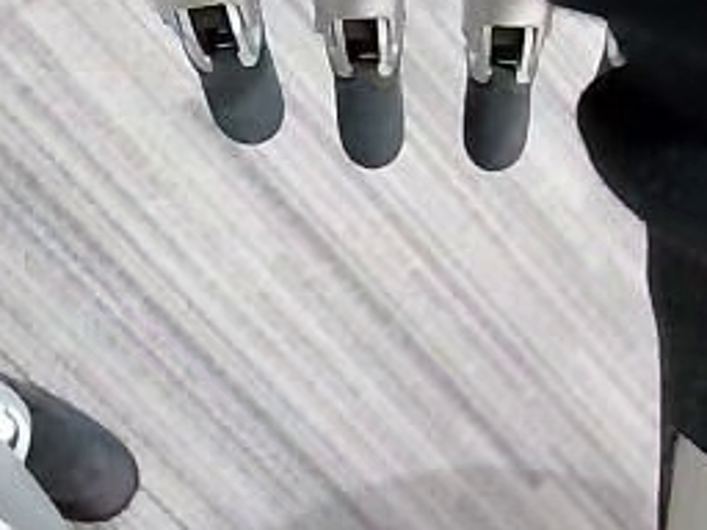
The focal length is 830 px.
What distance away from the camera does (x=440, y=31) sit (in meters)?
0.749

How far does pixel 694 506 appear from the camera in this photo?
2.95 inches

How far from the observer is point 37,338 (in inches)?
23.20

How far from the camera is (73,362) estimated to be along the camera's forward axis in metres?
0.591

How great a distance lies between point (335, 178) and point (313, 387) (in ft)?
0.559

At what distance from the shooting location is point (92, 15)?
660 millimetres

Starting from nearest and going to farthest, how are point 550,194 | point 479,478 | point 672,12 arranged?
1. point 672,12
2. point 479,478
3. point 550,194

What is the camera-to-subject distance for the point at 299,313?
65.0 centimetres

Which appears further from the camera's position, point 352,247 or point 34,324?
point 352,247

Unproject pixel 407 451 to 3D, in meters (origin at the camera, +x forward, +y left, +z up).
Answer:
(0.647, -0.043, -0.148)

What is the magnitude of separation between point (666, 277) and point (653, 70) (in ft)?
0.059

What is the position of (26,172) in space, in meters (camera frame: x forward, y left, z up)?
(0.617, 0.221, 0.060)

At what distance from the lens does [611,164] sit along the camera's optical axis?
0.217 feet

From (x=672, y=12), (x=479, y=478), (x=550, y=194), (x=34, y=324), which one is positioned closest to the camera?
(x=672, y=12)

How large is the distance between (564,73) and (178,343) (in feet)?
1.421

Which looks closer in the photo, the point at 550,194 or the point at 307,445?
the point at 307,445

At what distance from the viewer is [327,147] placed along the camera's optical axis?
0.690 meters

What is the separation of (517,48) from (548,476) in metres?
0.574

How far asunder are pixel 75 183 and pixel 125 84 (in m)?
0.085

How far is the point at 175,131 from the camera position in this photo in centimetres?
65.6

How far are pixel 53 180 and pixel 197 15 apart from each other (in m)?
0.501

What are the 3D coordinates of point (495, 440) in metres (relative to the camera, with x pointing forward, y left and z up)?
(0.674, -0.118, -0.146)
